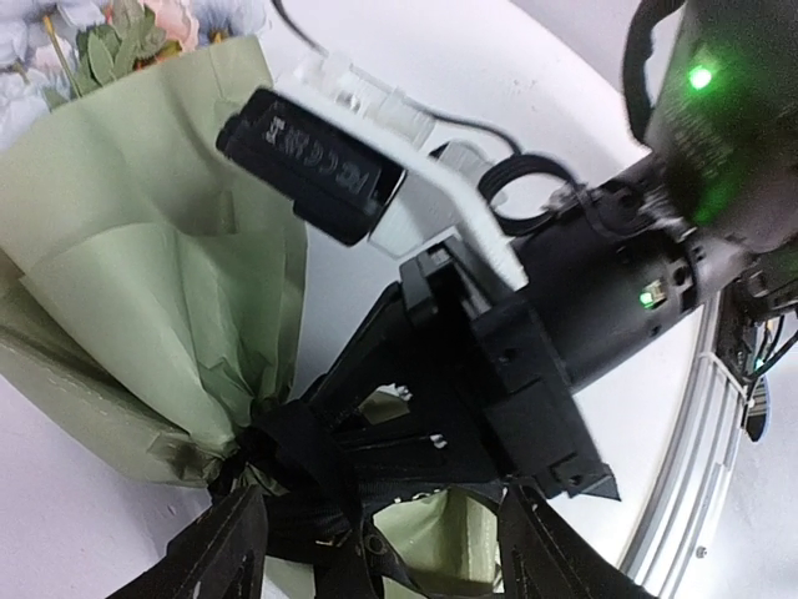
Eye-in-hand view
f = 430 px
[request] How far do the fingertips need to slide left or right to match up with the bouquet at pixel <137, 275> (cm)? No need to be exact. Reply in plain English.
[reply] 10cm to the left to line up with the bouquet at pixel <137, 275>.
